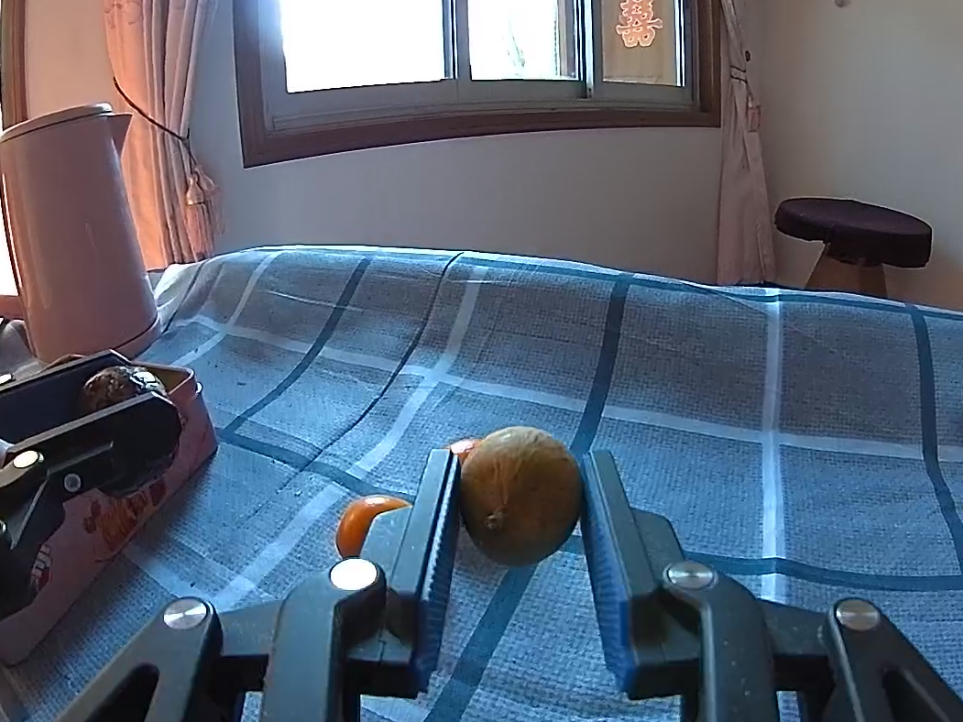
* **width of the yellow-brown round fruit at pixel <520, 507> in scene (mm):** 24
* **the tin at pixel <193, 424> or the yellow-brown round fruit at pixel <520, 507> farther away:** tin
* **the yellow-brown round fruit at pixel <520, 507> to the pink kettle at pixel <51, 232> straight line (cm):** 48.7
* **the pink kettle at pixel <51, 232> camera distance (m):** 0.358
